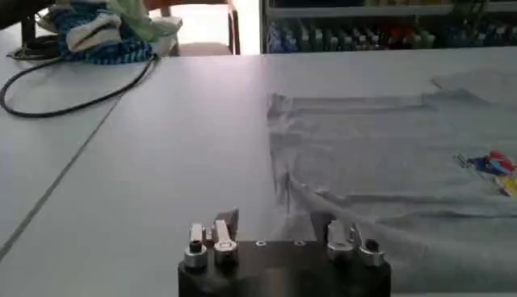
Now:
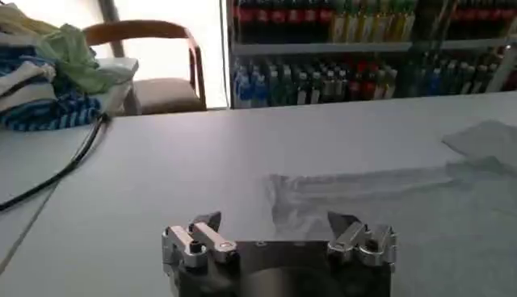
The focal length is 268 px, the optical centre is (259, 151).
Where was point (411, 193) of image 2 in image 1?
[383, 111]
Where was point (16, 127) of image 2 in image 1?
[95, 61]
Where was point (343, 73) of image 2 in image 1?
[376, 37]
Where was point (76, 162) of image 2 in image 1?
[135, 81]
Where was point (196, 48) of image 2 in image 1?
[234, 11]
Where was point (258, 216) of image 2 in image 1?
[258, 117]
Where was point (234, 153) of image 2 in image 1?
[249, 81]
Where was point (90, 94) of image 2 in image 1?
[145, 41]
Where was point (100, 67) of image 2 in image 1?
[152, 21]
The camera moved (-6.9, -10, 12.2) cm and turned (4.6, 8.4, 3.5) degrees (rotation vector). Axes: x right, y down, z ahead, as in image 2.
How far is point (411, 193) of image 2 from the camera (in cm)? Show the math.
Same point in image 1: (383, 111)
Lens distortion: small
With the camera's turn undone = (383, 111) rotated by (-4.6, -8.4, -3.5) degrees = (335, 128)
Shift in x = 335 - 411 = -76 px
Pixels from centre = 335 - 259 = 76 px
Depth = (focal length · move right - pixels from centre · move ahead) / shift = (268 · (-6.9) - 76 · 12.2) / (-76) = (-1849.2 - 927.2) / (-76) = -2776.4 / (-76) = 36.5 cm
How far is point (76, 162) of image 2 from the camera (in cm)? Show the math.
Same point in image 1: (135, 81)
Lens distortion: small
With the camera's turn undone = (135, 81) rotated by (-4.6, -8.4, -3.5) degrees = (82, 108)
Shift in y = 108 - 162 = -54 px
Pixels from centre = 108 - 151 = -43 px
Depth = (focal length · move down - pixels from centre · move ahead) / shift = (268 · (-10) - (-43) · 12.2) / (-54) = (-2680 - (-524.6)) / (-54) = -2155.4 / (-54) = 39.9 cm
